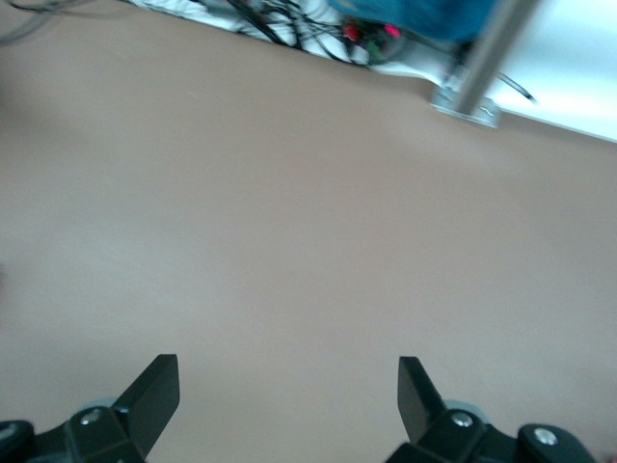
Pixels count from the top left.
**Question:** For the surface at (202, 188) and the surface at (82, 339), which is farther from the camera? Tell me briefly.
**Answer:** Probably the surface at (202, 188).

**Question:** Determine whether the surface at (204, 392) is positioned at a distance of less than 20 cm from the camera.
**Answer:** no

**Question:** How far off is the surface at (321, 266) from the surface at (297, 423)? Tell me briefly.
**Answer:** approx 16.5 cm

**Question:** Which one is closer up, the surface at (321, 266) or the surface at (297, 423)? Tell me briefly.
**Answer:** The surface at (297, 423) is nearer the lens.

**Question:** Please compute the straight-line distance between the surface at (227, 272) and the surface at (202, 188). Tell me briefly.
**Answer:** About 11.6 cm, straight-line.

